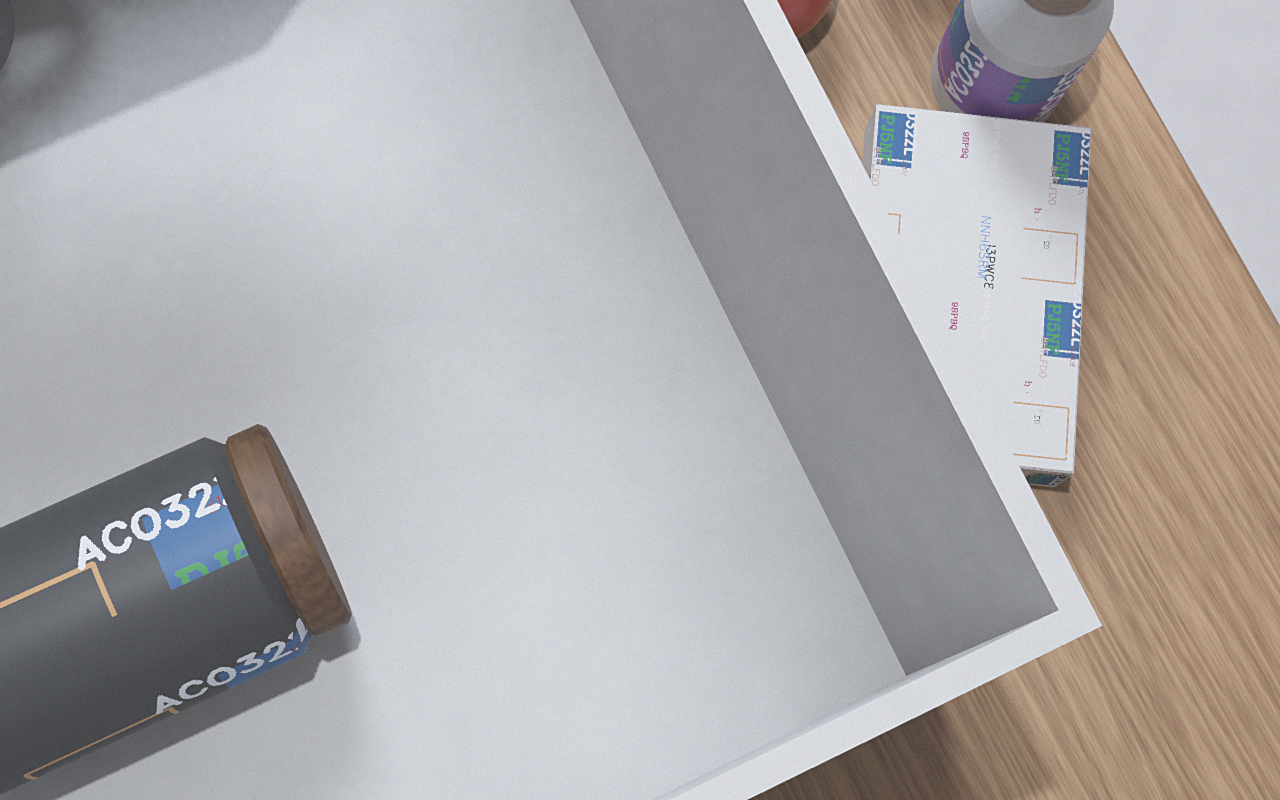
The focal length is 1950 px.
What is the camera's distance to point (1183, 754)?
70.8cm

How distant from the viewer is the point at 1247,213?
4.914 feet

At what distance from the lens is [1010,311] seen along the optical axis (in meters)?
0.711

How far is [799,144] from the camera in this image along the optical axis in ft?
1.760

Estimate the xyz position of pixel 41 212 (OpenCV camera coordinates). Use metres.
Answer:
(-0.224, -0.070, 0.729)

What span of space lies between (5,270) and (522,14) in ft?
0.715

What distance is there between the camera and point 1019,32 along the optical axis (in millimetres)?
676

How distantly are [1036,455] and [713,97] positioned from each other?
19.0 cm

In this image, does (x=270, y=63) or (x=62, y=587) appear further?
(x=270, y=63)

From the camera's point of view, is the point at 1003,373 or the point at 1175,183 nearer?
the point at 1003,373

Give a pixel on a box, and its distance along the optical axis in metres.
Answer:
[997, 258], 0.715 metres

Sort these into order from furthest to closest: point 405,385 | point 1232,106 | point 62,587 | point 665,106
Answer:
1. point 1232,106
2. point 405,385
3. point 665,106
4. point 62,587

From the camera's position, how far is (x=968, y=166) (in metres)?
0.722

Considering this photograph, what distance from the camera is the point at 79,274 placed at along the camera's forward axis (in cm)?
72.5

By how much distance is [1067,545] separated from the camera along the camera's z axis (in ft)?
2.372

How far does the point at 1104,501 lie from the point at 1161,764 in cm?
9.8

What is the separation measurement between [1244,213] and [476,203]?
3.043ft

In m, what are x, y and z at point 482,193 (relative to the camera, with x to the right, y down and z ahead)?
(-0.060, -0.078, 0.739)
